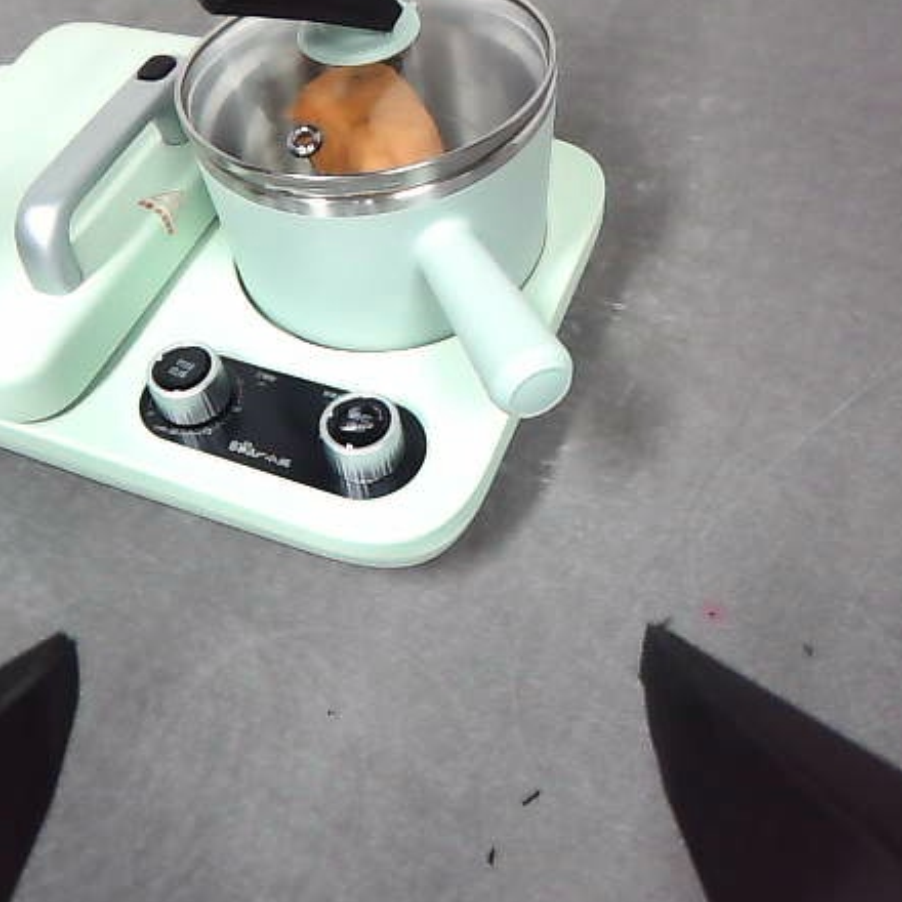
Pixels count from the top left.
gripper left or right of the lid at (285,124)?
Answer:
right
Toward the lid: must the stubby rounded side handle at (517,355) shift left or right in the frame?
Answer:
left
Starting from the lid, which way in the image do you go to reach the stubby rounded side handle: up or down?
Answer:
down
